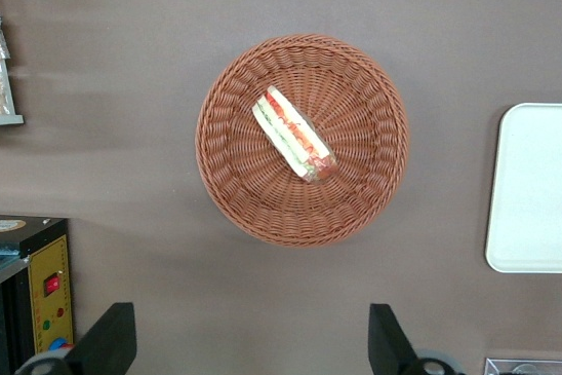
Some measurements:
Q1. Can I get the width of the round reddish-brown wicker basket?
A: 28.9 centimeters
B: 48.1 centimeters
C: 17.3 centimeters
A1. A

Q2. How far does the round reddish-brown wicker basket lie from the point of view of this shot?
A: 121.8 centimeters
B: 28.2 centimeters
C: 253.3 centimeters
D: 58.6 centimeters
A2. D

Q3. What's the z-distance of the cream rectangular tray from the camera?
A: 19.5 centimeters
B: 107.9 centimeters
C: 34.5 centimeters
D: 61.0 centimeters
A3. D

